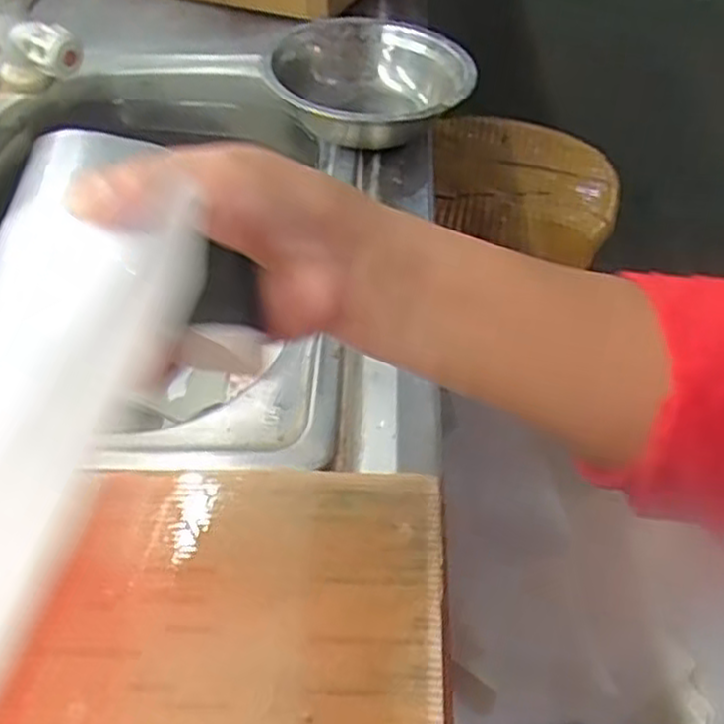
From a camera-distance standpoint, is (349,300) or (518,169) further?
(518,169)

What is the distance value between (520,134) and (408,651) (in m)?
0.933

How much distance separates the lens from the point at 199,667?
0.326m

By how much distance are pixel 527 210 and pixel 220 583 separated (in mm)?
741

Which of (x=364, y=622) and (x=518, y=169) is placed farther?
(x=518, y=169)

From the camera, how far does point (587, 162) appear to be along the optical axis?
41.08 inches

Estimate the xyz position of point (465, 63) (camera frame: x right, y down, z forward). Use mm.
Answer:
(84, -242, 605)

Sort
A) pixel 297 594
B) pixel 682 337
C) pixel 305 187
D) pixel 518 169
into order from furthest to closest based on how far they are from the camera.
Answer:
pixel 518 169 → pixel 297 594 → pixel 682 337 → pixel 305 187

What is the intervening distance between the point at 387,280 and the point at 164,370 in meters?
0.095

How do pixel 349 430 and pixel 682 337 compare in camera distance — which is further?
pixel 349 430

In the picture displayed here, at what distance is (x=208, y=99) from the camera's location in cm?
74.0

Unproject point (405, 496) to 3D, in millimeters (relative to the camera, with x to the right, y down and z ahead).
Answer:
(21, 66, 373)

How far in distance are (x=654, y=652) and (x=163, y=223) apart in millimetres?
758

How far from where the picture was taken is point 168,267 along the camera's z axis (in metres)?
0.273

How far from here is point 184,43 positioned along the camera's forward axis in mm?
810

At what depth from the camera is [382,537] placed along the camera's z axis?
0.359m

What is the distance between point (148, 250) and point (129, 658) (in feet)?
0.587

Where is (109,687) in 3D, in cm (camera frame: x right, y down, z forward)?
(-10.5, 13.6, 32.2)

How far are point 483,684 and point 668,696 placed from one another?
0.207 meters

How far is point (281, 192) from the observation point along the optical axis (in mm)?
274

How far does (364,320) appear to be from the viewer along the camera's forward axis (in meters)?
0.300

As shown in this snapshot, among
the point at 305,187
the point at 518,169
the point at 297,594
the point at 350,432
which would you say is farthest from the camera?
the point at 518,169

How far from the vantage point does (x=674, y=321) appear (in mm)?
313
